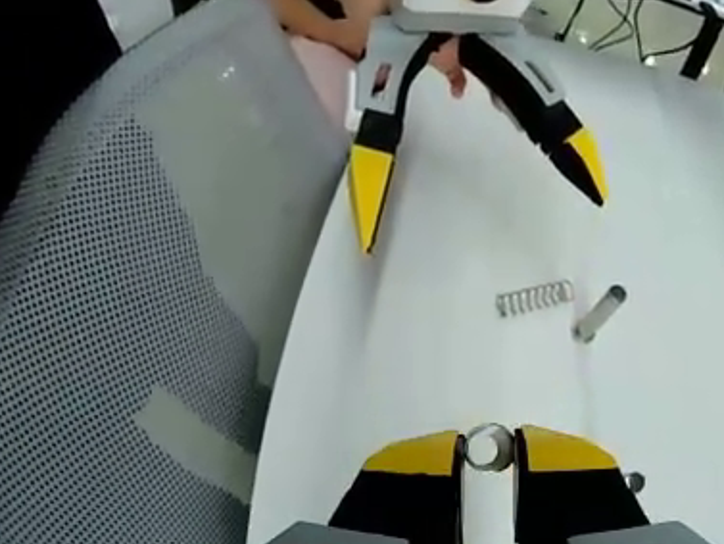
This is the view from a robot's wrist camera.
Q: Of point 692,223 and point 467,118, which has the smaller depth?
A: point 692,223
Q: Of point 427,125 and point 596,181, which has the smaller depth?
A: point 596,181
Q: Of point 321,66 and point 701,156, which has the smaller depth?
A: point 701,156
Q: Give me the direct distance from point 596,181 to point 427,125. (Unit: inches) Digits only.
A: 7.4
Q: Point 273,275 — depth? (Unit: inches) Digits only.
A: 11.3
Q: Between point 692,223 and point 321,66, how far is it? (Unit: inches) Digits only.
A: 29.6
